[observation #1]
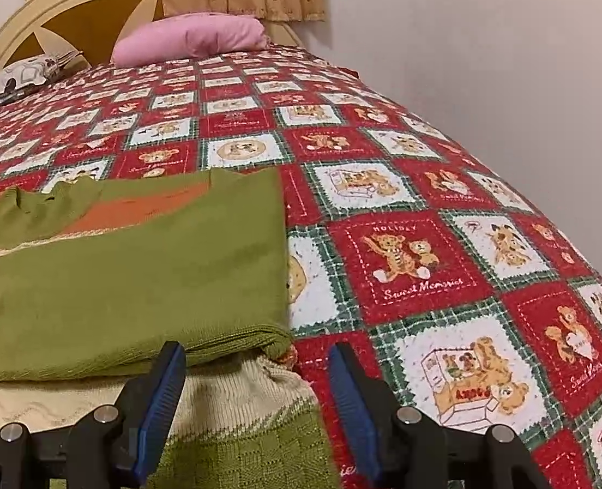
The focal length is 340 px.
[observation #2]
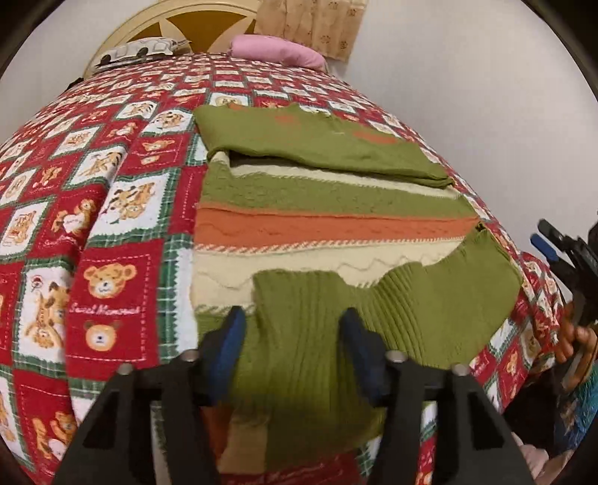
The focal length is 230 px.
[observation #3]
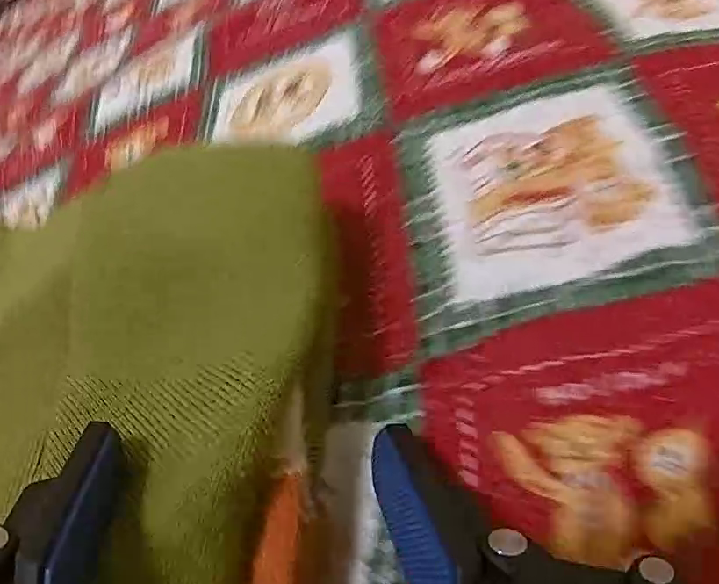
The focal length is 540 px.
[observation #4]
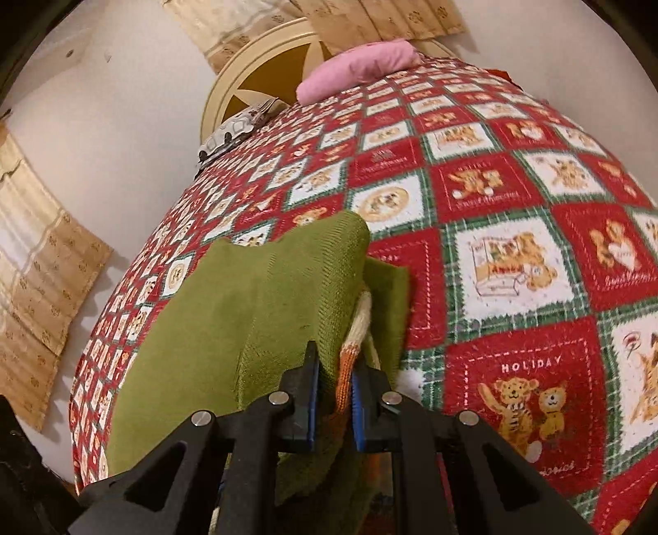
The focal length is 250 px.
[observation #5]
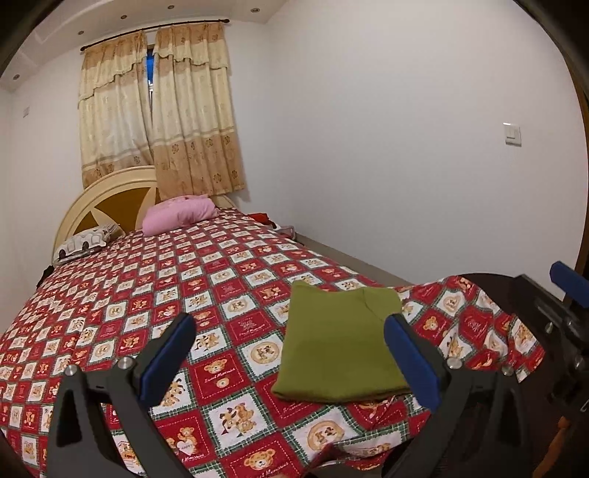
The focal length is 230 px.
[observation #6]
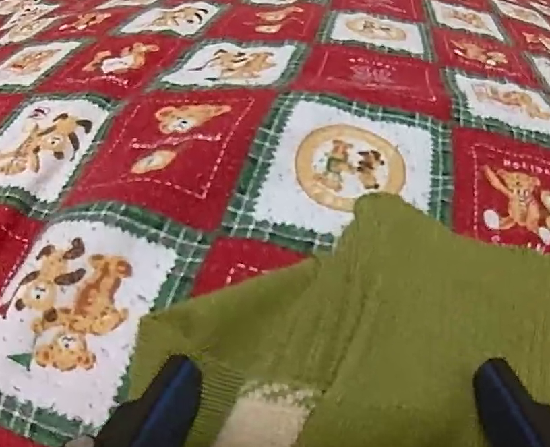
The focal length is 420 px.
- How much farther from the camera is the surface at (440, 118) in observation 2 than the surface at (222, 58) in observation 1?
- 262 millimetres.
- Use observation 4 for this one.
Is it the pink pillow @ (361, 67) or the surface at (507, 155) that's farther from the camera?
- The pink pillow @ (361, 67).
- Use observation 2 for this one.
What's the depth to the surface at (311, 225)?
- 172 millimetres.
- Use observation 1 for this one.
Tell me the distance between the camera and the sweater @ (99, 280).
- 166 millimetres.
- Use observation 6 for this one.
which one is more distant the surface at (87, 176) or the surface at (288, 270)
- The surface at (87, 176).
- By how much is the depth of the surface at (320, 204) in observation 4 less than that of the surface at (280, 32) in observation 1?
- 1015 millimetres.
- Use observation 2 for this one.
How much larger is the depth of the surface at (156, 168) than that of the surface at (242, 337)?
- 91 millimetres.
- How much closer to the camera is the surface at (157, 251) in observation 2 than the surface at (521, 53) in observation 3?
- 53 millimetres.
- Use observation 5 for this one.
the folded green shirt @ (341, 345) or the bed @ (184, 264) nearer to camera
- The folded green shirt.
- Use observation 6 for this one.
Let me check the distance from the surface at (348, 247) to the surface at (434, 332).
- 38 millimetres.
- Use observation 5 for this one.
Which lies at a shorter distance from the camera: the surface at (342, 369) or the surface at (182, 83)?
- The surface at (342, 369).
